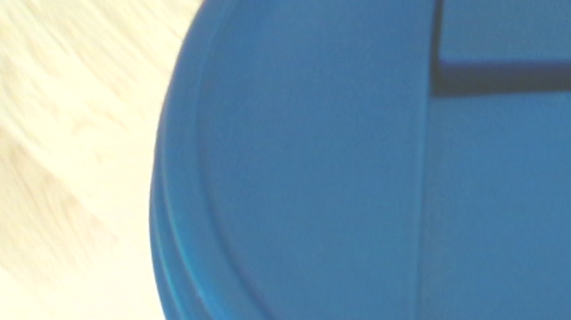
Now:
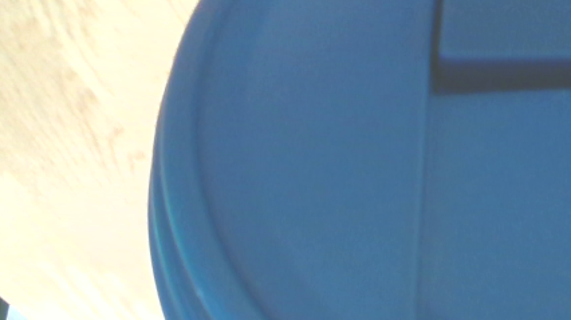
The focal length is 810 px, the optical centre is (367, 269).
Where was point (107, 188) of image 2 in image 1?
[48, 238]
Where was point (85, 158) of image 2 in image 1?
[23, 211]
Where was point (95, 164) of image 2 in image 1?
[34, 215]
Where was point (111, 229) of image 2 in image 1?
[57, 279]
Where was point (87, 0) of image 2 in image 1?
[7, 63]
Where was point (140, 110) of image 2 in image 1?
[67, 160]
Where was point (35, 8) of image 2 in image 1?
out of view
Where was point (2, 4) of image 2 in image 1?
out of view
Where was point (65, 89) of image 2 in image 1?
out of view
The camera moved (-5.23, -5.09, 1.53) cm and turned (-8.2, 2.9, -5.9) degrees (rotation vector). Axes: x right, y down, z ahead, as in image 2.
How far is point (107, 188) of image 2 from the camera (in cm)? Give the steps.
Same point in image 1: (48, 238)
Lens distortion: small
With the camera's turn undone = (48, 238) rotated by (8.2, -2.9, 5.9) degrees = (4, 82)
Parallax in y = 82 − 188 = -106 px
Pixels from centre = 82 − 269 = -187 px
Depth = (focal length × move down − pixels from centre × move ahead) ÷ parallax = (810 × (-5.09) − (-187) × 1.53) ÷ (-106) = (-4122.9 − (-286.11)) ÷ (-106) = -3836.79 ÷ (-106) = 36.2 cm
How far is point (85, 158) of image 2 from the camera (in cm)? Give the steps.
Same point in image 1: (23, 211)
Lens distortion: small
With the camera's turn undone = (23, 211) rotated by (8.2, -2.9, 5.9) degrees = (-21, 50)
Parallax in y = 50 − 158 = -108 px
Pixels from centre = 50 − 269 = -219 px
Depth = (focal length × move down − pixels from centre × move ahead) ÷ parallax = (810 × (-5.09) − (-219) × 1.53) ÷ (-108) = (-4122.9 − (-335.07)) ÷ (-108) = -3787.83 ÷ (-108) = 35.1 cm
